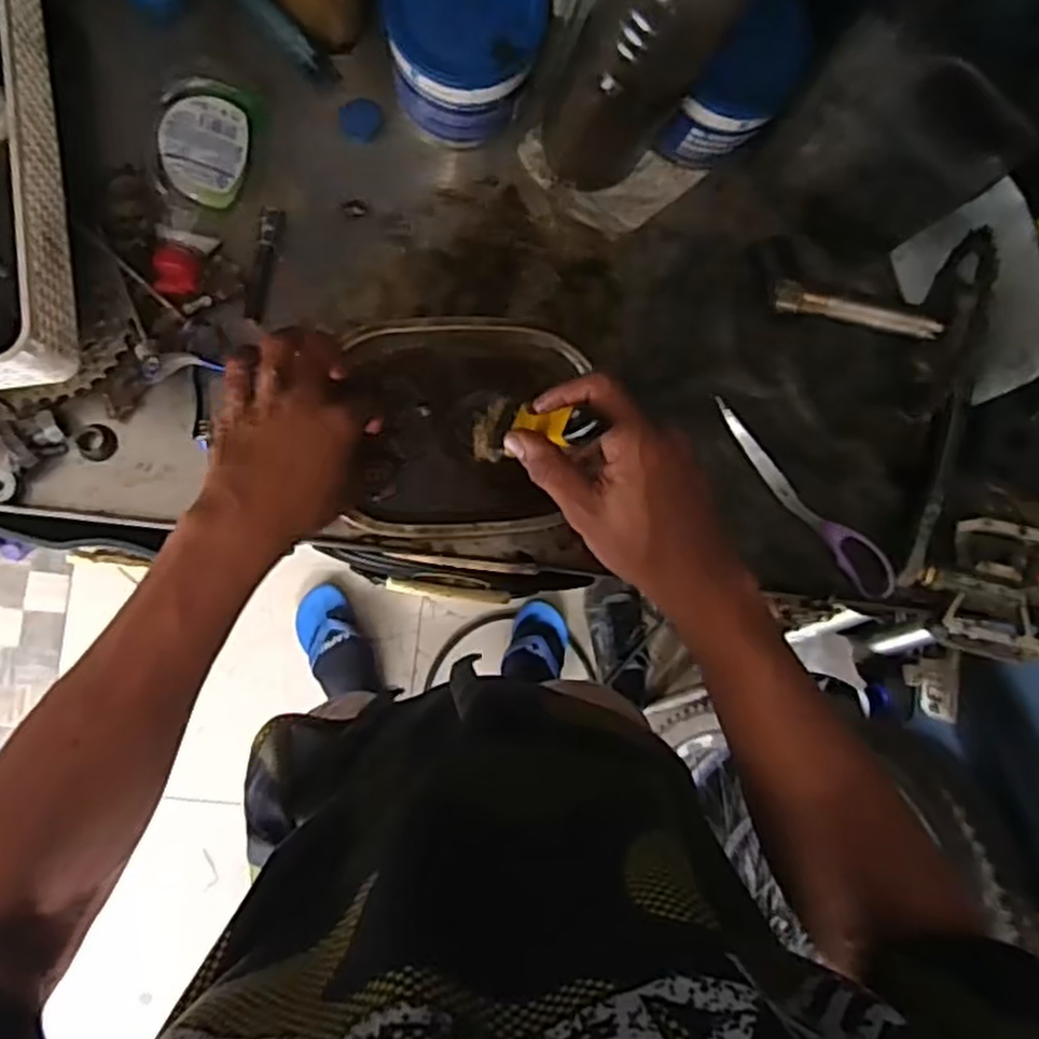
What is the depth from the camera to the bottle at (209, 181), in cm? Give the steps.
Edges: (205, 77), (200, 294)
Physical span parallel to the image plane ≈ 15.2 cm
Span in pixels = √((205 - 200)² + (294 - 77)²) = 217 px
Focal length ≈ 790 px
Depth = focal length · physical span / span in pixels = 790 · 15.2 / 217 = 55.3 cm
